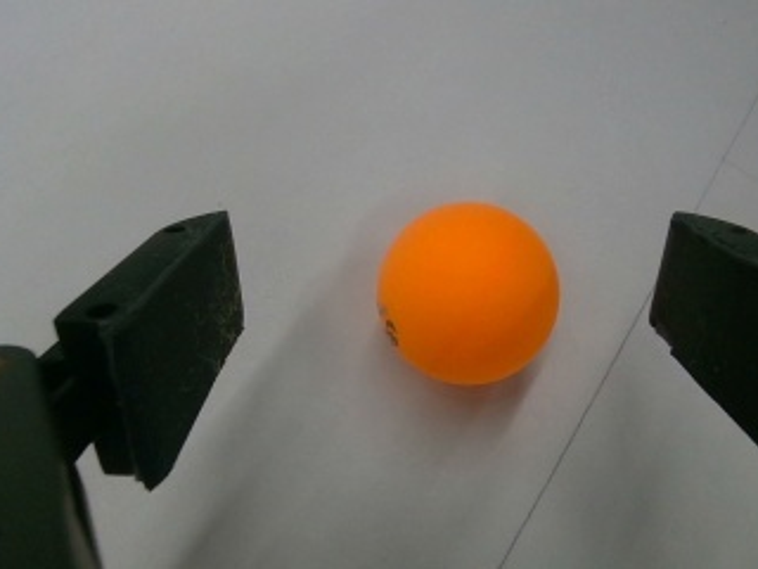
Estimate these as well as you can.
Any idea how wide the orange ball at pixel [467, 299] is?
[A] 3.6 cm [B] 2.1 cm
[A]
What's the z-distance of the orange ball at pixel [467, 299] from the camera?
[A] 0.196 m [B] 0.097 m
[B]
